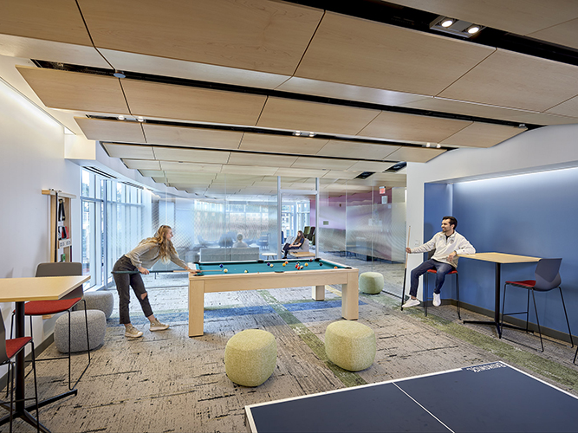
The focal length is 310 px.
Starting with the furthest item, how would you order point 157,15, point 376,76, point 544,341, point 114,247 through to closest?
1. point 114,247
2. point 544,341
3. point 376,76
4. point 157,15

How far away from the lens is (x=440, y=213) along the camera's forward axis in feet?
19.2

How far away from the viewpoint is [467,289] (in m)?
5.55

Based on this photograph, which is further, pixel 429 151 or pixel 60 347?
pixel 429 151

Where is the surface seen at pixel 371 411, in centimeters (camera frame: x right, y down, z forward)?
(38, 91, 143)

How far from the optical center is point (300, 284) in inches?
178

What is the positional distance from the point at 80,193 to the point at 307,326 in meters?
4.31

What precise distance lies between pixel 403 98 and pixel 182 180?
5329 millimetres

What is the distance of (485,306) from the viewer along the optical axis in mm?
5220

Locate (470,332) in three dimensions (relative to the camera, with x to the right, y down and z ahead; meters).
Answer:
(2.58, 1.64, 4.39)

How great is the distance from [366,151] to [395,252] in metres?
2.50

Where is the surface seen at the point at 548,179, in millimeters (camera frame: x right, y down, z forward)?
(3669, -521, 4381)

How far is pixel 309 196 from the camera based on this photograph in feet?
25.7

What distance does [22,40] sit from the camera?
6.83 ft

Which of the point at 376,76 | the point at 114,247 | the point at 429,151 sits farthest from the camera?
the point at 114,247

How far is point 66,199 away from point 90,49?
10.0 ft

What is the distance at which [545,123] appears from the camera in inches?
151

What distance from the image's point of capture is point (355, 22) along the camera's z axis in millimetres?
2072

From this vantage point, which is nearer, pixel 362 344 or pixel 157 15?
pixel 157 15

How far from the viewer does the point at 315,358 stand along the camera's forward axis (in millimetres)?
3507

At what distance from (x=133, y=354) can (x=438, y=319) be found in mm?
4434

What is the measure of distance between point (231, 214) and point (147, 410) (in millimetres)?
5117

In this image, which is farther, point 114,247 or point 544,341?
point 114,247
